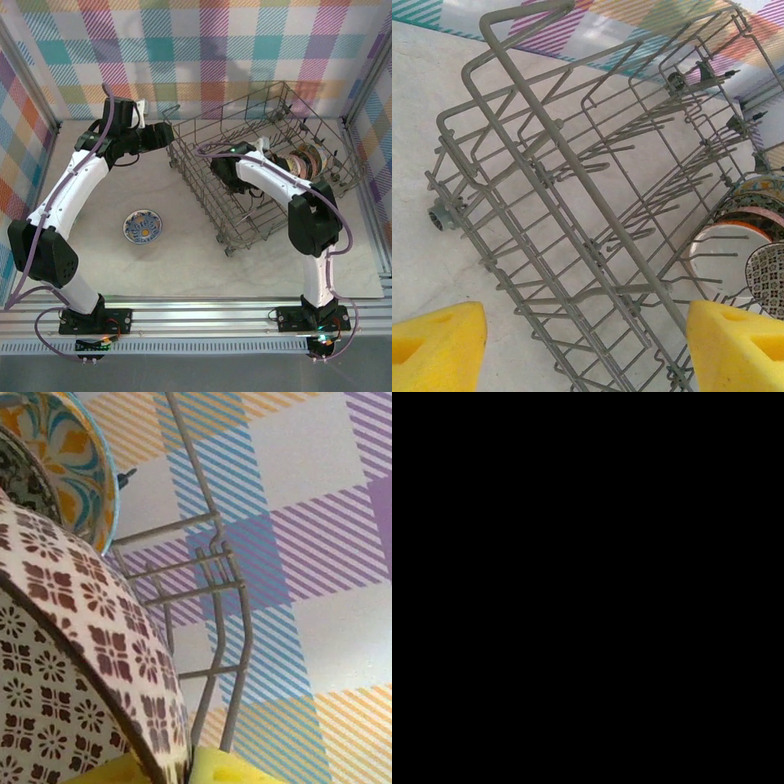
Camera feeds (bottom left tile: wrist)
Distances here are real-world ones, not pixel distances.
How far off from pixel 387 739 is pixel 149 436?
14.39 inches

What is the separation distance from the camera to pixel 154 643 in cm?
8.4

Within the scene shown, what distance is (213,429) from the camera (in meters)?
0.48

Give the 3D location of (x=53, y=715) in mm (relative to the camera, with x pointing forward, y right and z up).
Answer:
(132, -40, -35)

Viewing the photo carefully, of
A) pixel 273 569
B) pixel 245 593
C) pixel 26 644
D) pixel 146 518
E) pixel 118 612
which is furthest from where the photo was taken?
pixel 146 518

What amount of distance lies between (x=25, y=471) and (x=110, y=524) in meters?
0.05

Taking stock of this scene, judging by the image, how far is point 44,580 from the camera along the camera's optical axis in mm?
67

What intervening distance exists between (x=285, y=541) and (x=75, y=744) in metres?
0.36

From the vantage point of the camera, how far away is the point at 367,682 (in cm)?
43.5

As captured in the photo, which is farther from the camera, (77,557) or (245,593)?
(245,593)

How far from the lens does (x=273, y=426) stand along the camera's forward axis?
0.46 meters

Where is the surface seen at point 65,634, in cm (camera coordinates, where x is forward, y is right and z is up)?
(6.3, -1.7, -0.6)

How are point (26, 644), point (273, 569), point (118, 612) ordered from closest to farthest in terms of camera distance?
1. point (118, 612)
2. point (26, 644)
3. point (273, 569)

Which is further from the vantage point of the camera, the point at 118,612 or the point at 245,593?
the point at 245,593

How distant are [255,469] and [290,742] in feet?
0.85

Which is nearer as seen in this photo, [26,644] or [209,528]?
[26,644]

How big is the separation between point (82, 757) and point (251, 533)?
361mm

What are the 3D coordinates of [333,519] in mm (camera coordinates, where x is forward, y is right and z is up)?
(440, 121, 60)

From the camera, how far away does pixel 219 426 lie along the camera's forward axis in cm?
47.4

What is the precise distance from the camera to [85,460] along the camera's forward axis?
0.778 feet

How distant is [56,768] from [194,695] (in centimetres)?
36.6

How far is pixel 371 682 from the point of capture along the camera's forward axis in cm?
43.4

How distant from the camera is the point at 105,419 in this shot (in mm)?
517
